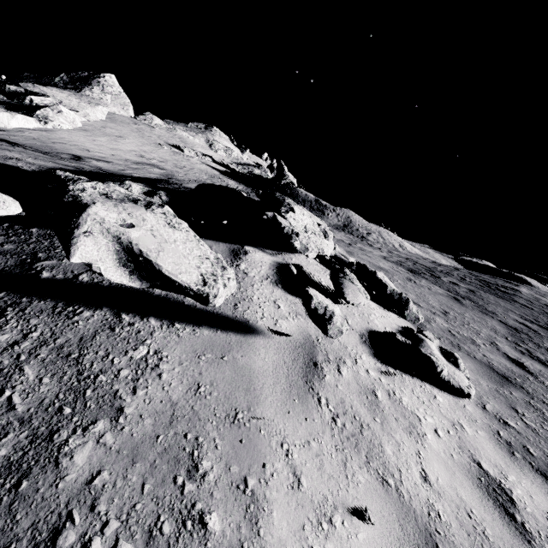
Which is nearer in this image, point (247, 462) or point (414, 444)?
point (247, 462)

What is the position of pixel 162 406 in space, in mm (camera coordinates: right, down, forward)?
(-812, 961, 1990)

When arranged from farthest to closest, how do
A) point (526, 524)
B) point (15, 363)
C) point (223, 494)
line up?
point (526, 524) → point (15, 363) → point (223, 494)

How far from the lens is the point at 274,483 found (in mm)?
1743

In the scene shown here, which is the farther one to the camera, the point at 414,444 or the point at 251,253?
the point at 251,253

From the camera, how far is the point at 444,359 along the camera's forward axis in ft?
13.1

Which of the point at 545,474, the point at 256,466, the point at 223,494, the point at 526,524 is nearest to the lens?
the point at 223,494

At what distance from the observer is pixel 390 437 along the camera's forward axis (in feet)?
8.18

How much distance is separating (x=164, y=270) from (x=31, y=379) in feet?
4.22

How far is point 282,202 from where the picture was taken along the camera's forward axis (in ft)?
15.4

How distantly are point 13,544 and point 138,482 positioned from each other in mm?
527

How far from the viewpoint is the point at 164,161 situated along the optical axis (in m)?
28.7

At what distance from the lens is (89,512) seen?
4.65 ft

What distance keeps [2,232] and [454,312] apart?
9.43m

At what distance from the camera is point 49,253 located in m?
3.26

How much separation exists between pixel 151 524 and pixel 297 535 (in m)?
0.80

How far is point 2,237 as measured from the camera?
11.0 ft

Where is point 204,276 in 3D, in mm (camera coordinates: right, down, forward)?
(-486, 15, 1908)

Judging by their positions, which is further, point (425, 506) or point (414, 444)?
point (414, 444)

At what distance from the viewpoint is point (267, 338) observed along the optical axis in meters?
2.97

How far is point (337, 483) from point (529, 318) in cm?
1112

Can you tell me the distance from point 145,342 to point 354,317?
3.12 meters

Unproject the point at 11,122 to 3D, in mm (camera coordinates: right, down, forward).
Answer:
(-17749, -10221, 18531)
